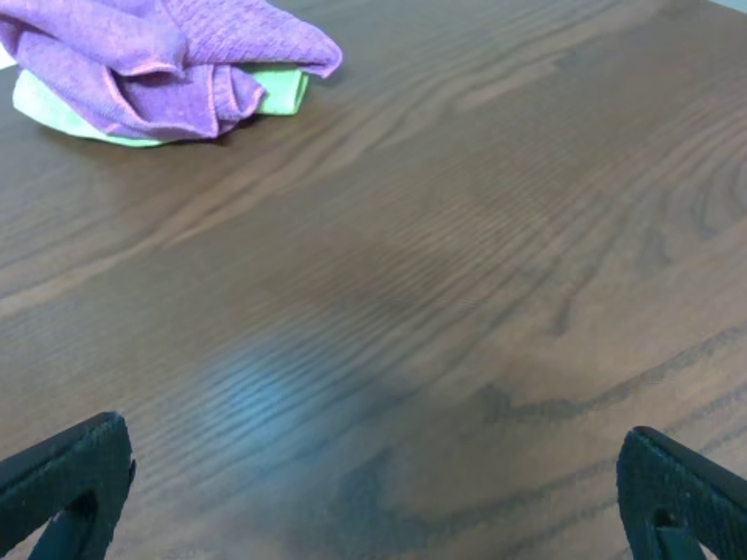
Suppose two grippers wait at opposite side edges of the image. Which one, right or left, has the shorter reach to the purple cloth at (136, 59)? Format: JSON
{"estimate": "left"}

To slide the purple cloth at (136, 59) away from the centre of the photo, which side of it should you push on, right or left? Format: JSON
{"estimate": "right"}

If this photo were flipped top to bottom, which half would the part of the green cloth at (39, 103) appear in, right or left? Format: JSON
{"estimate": "left"}

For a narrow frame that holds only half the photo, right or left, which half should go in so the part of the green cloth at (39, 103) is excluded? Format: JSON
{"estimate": "right"}

